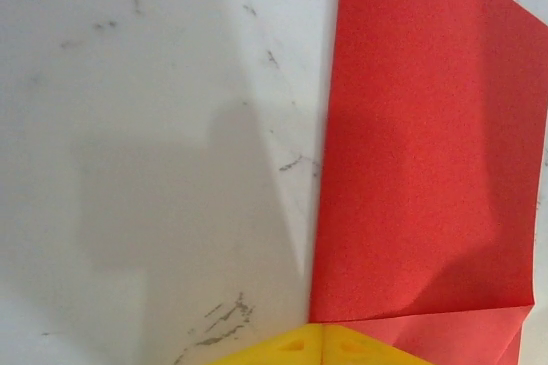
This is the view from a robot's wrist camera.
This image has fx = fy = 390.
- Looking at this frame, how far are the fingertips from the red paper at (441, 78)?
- From the end effector fingertips to the red paper at (441, 78) it is 0.080 m.
